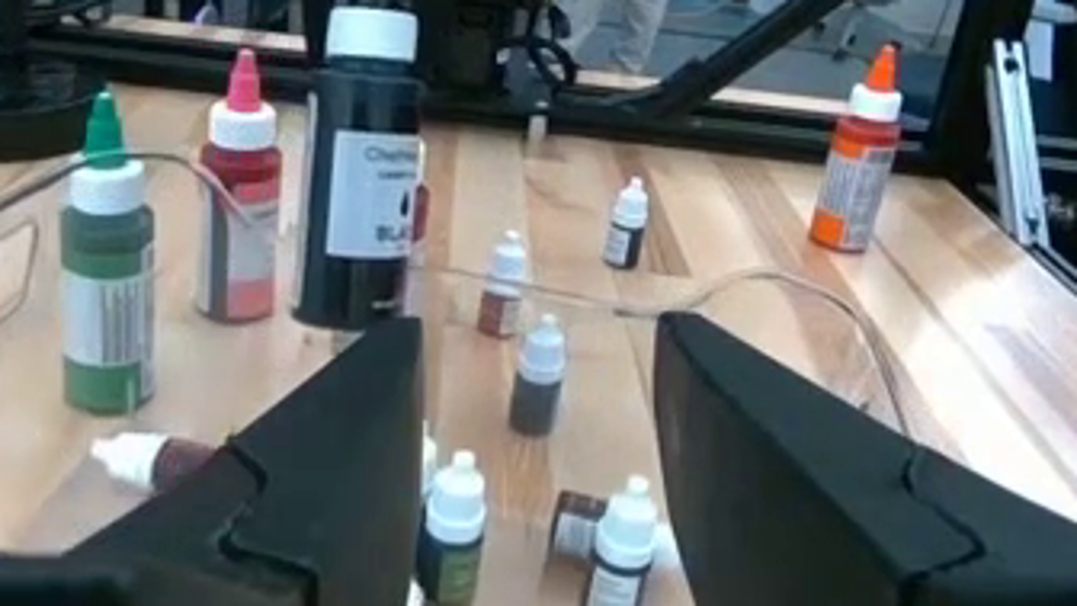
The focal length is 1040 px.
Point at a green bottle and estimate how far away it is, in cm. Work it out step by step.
Position in the image: (107, 219)
Edge pixels: (102, 94), (111, 415)
Size in pixels = sqrt((111 - 102)^2 + (415 - 94)^2) = 321 px
Physical size: about 12.2 cm
Distance from the camera = focal length * physical size / size in pixels = 1040 * 12.2 / 321 = 39.5 cm
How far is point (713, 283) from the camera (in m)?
0.569
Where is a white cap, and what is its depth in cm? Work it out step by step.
Position in the image: (370, 33)
Edge pixels: (328, 30), (414, 37)
Size in pixels = sqrt((414 - 328)^2 + (37 - 30)^2) = 86 px
Physical size: about 2.5 cm
Distance from the camera = focal length * physical size / size in pixels = 1040 * 2.5 / 86 = 30.2 cm
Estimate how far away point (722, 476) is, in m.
0.085
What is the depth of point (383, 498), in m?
0.077
